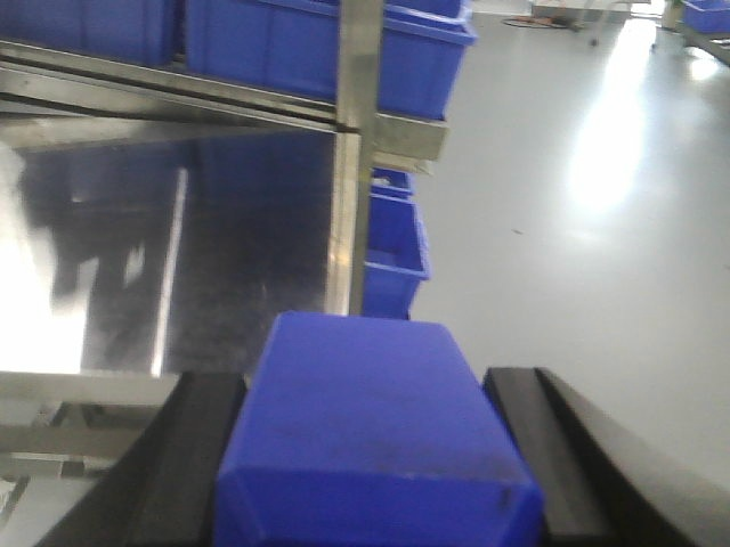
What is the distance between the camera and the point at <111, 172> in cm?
73.4 centimeters.

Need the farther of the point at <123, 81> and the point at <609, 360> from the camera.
The point at <609, 360>.

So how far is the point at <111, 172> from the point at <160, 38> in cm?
28.7 centimeters.

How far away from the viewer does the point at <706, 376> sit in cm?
142.0 centimeters.

